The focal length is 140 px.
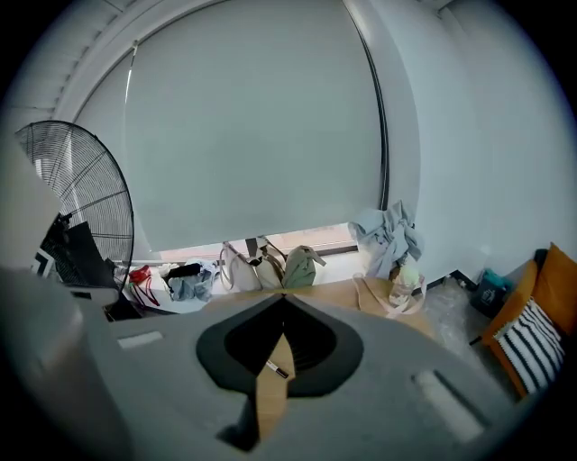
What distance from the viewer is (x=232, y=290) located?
2.228 feet

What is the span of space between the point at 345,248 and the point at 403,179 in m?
0.58

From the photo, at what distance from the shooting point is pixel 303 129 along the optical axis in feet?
2.04

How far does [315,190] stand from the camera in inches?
29.57

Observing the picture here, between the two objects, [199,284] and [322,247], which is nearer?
[199,284]

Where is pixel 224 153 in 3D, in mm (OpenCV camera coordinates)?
(-330, -391, 638)

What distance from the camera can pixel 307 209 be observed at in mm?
790

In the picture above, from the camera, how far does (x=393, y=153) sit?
0.62m

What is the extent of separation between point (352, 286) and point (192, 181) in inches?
39.84

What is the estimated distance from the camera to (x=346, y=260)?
860 millimetres

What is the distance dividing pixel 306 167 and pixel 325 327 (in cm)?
74.5

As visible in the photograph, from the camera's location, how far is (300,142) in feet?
2.13

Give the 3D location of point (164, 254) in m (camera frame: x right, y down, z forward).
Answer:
(-1.108, 0.249, 0.988)

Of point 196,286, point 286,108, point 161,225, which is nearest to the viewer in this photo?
point 286,108

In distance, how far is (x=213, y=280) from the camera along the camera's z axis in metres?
0.79

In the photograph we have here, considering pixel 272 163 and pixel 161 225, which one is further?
pixel 161 225

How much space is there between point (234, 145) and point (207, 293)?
85.2 cm

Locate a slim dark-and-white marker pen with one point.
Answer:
(277, 371)
